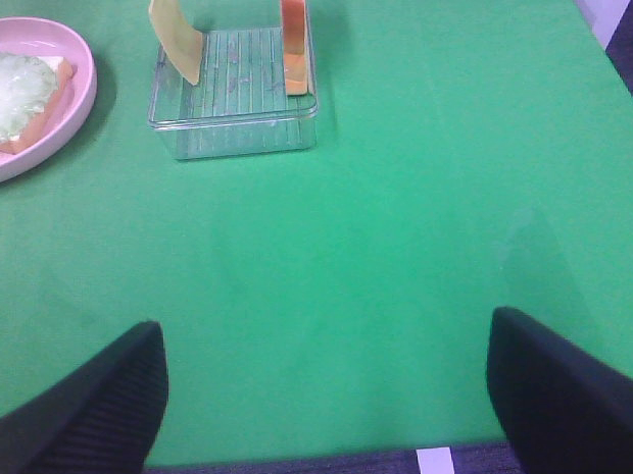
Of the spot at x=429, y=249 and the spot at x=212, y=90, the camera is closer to the spot at x=429, y=249.
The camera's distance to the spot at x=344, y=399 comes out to 32.5 cm.
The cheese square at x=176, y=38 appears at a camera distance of 46.5 cm.
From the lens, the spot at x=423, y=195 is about 40.3 cm away.
